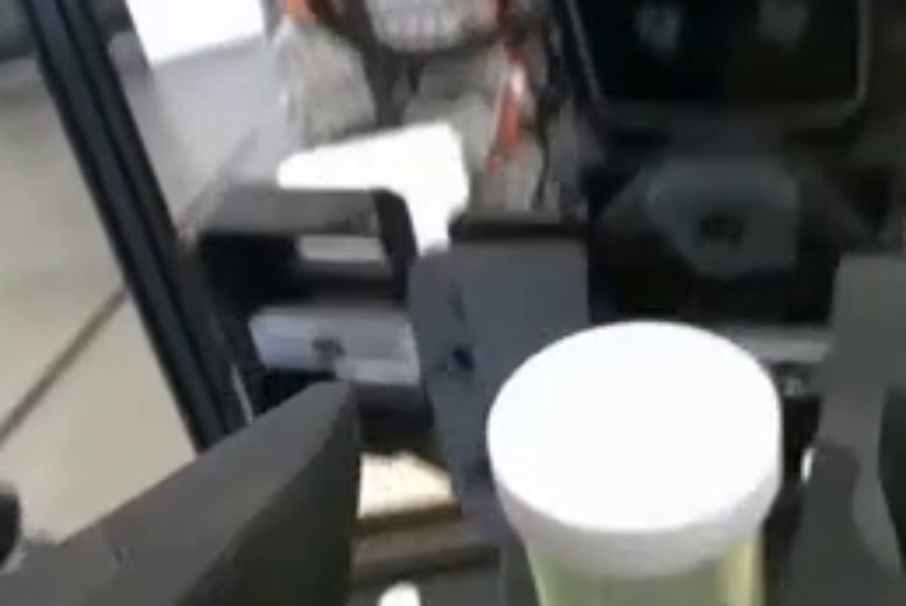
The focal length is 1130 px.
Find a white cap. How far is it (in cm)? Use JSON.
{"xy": [638, 411], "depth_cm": 11.2}
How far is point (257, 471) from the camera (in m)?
0.08
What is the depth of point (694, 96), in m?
0.18
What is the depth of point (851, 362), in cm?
15.7
